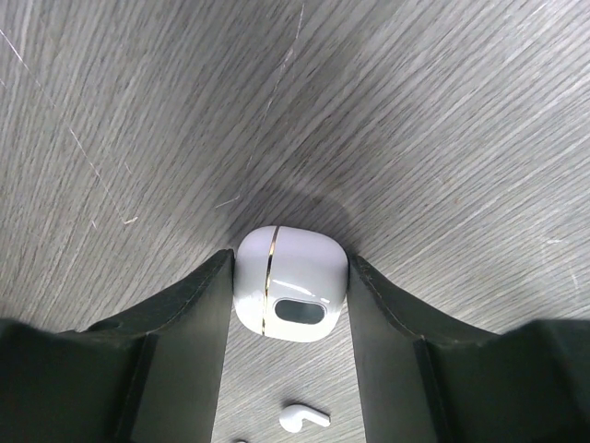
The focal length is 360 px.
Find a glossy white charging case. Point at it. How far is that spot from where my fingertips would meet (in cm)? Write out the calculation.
Where the fingertips would meet: at (289, 264), depth ≈ 14.9 cm
Glossy white charging case: at (291, 281), depth ≈ 12.9 cm
Ahead = object depth − fingertip depth = 12.9 − 14.9 = -2.0 cm
Right of the fingertips ≈ 0.1 cm
Down from the fingertips ≈ 0.4 cm
Distance = √(ahead² + right² + down²) = √((-2.0)² + 0.1² + 0.4²) = 2.0 cm
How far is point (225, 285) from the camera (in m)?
0.123
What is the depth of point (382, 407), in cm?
8.3
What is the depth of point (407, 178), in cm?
12.4
